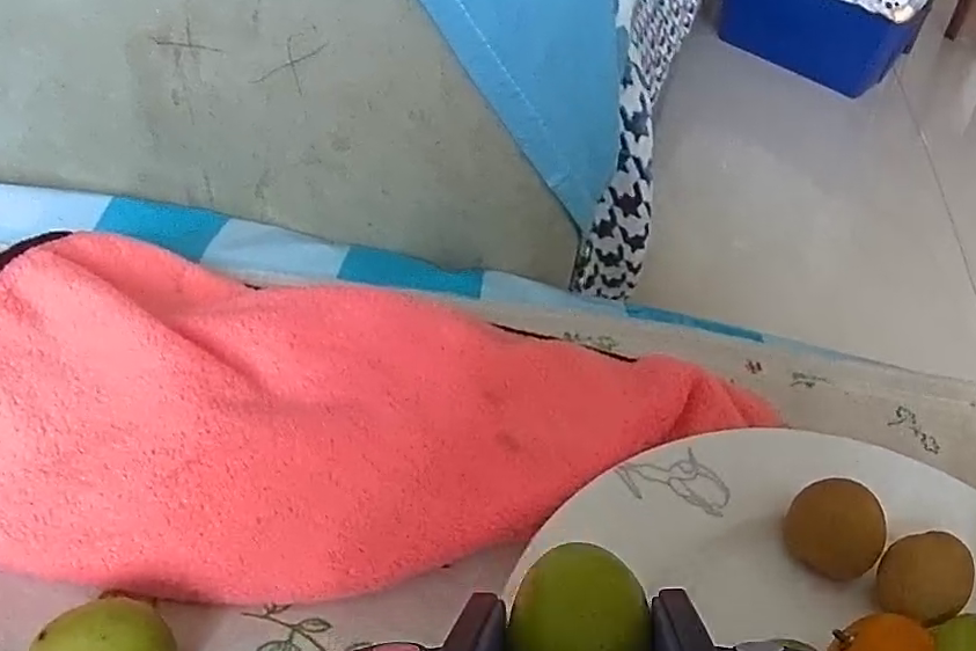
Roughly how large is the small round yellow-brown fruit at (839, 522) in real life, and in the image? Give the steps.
Actual size ≈ 2.8 cm
Edges: (813, 570), (861, 484)
Size in the image = √((861 − 813)² + (570 − 484)²) = 98 px
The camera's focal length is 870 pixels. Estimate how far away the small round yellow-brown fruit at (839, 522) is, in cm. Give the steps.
Depth = focal length × actual size ÷ size in the image = 870 × 2.8 ÷ 98 = 24.9 cm
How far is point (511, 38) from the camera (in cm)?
27.8
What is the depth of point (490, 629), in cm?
12.8
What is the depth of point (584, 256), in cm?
37.9
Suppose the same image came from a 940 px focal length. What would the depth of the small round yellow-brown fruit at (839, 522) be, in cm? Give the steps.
Depth = focal length × actual size ÷ size in the image = 940 × 2.8 ÷ 98 = 26.9 cm
